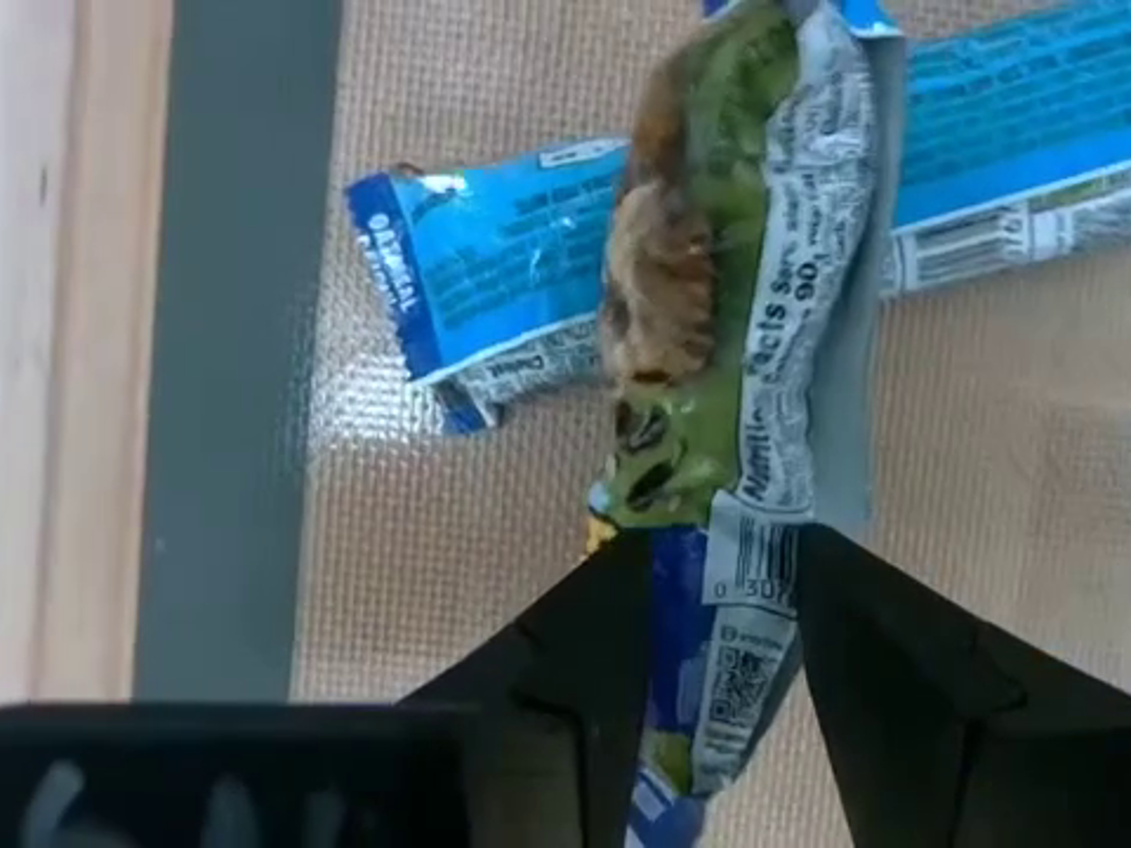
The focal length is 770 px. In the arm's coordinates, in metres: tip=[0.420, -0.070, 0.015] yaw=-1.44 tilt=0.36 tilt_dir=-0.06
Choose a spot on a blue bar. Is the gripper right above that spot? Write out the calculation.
Blue bar: at (1019, 130)
Spot straight below the gripper: (728, 566)
Error right in the image: about 0.042 m
Error up in the image: about 0.062 m
Image right, in the arm's axes = (cos(yaw), sin(yaw)) = (cos(-1.44), sin(-1.44)) = (0.130, -0.991)
Image up, in the arm's axes = (-sin(yaw), cos(yaw)) = (0.991, 0.130)
Move = error right * image right + error up * image up = 0.042 * (0.130, -0.991) + 0.062 * (0.991, 0.130) = (0.067, -0.034) m
Goal = tip + move = (0.420, -0.070) + (0.067, -0.034) = (0.487, -0.104) m
Distance to move = sqrt(0.067^2 + (-0.034)^2) = 0.075 m
Lined up (within 0.02 m)? 0.075 >= 0.02, so no
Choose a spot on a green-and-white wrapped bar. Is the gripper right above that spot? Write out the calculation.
Green-and-white wrapped bar: at (736, 401)
Spot straight below the gripper: (728, 566)
Error right in the image: about 0.000 m
Error up in the image: about 0.023 m
Image right, in the arm's axes = (cos(yaw), sin(yaw)) = (cos(-1.44), sin(-1.44)) = (0.130, -0.991)
Image up, in the arm's axes = (-sin(yaw), cos(yaw)) = (0.991, 0.130)
Move = error right * image right + error up * image up = 0.000 * (0.130, -0.991) + 0.023 * (0.991, 0.130) = (0.023, 0.003) m
Goal = tip + move = (0.420, -0.070) + (0.023, 0.003) = (0.443, -0.067) m
Distance to move = sqrt(0.023^2 + 0.003^2) = 0.023 m
Lined up (within 0.02 m)? 0.023 >= 0.02, so no
